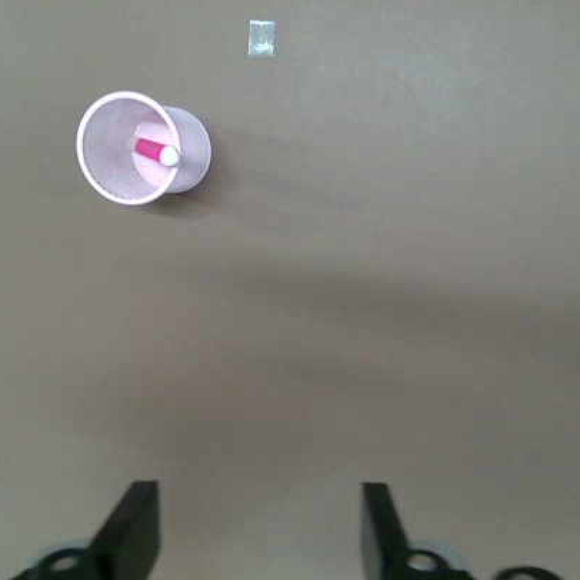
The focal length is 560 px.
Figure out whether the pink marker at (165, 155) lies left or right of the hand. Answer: Left
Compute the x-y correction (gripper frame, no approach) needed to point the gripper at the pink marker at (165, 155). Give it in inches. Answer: Left by 3.6 in and up by 6.0 in
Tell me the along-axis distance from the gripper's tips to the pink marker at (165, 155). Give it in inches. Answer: 11.2 in
